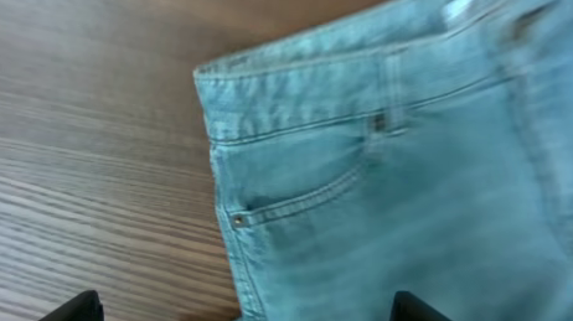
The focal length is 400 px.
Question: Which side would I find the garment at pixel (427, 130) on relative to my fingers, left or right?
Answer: right

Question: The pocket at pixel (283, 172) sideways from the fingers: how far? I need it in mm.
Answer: right 22 mm

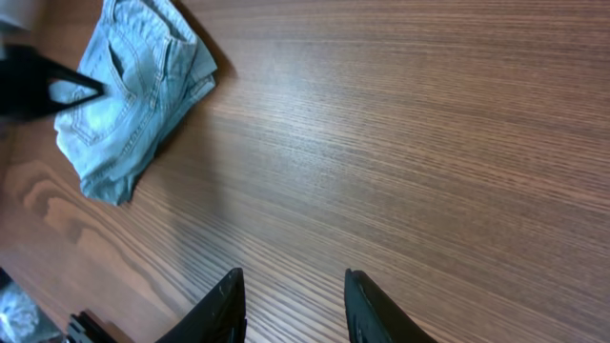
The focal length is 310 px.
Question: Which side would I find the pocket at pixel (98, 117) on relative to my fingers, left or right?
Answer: left

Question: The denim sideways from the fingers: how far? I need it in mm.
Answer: left 211 mm

